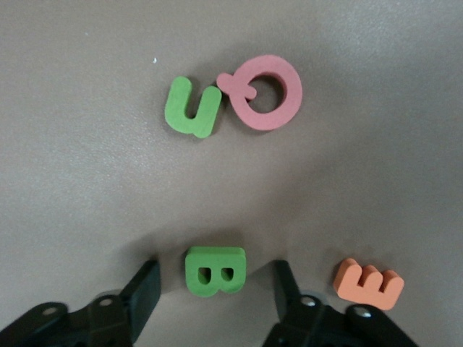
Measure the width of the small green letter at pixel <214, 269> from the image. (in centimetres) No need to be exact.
The real-world width of the small green letter at pixel <214, 269> is close to 3 centimetres.
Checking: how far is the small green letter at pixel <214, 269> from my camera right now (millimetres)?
Along the camera's viewing axis, the small green letter at pixel <214, 269> is 143 millimetres out.
